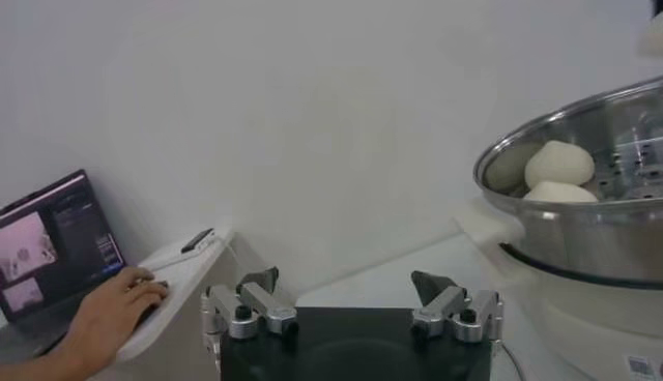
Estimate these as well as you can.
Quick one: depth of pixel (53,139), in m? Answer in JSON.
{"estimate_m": 0.712}
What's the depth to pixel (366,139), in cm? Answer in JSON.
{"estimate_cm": 66.1}
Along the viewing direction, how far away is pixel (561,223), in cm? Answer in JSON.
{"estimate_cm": 26.8}
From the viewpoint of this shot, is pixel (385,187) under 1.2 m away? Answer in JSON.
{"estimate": true}
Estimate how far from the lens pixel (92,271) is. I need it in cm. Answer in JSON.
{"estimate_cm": 73.7}
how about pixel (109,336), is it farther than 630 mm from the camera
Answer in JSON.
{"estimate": false}
